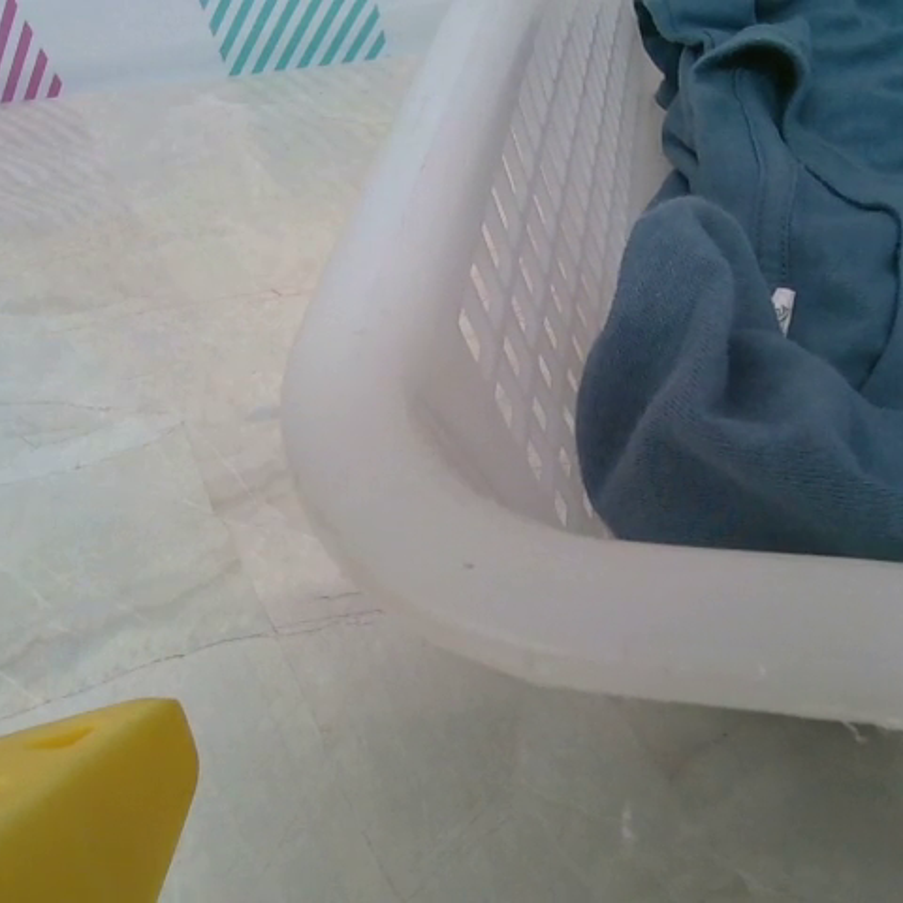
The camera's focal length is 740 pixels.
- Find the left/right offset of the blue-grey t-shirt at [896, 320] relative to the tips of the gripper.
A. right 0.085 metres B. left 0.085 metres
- A
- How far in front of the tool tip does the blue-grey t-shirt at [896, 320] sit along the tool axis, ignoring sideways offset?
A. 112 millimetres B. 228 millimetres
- A
